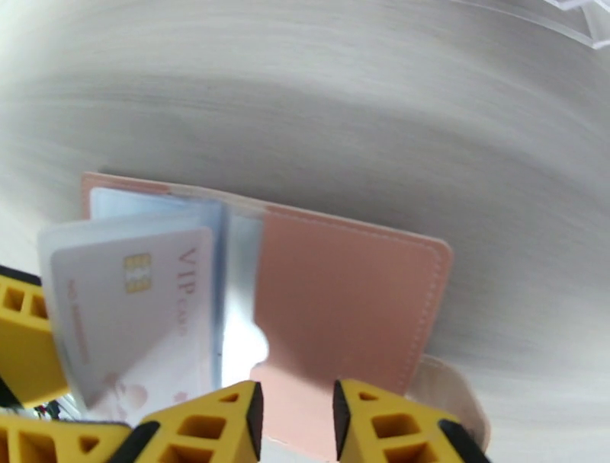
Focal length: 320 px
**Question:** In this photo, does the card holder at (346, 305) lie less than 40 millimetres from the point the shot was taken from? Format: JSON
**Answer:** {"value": false}

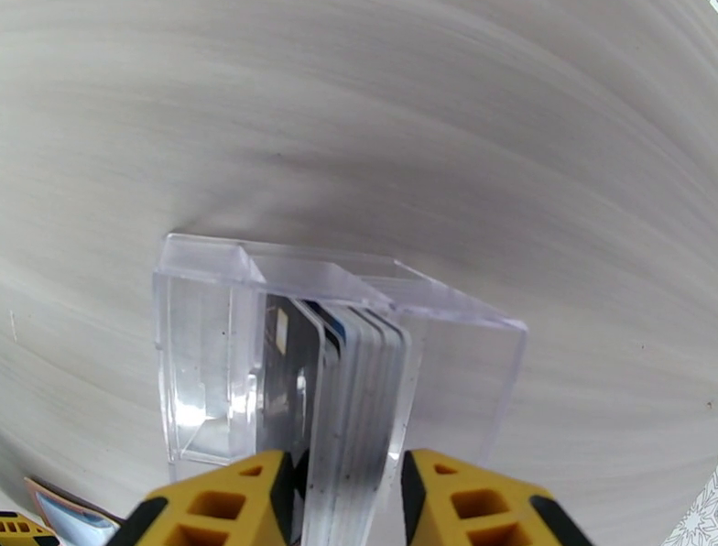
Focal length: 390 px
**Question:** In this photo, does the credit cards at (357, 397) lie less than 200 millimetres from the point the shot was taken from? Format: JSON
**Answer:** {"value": true}

